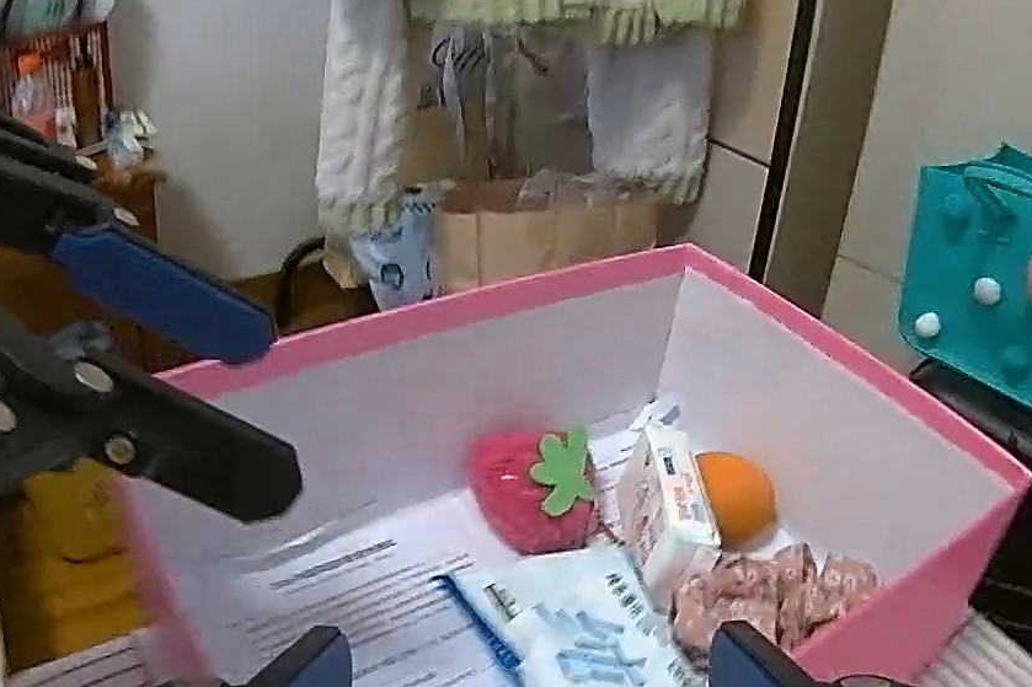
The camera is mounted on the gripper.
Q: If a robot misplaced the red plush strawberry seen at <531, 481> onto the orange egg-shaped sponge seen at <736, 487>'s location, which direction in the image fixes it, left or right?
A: left
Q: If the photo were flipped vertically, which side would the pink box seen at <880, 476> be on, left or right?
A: right
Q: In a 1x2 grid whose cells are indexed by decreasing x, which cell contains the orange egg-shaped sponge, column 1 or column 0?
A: column 0
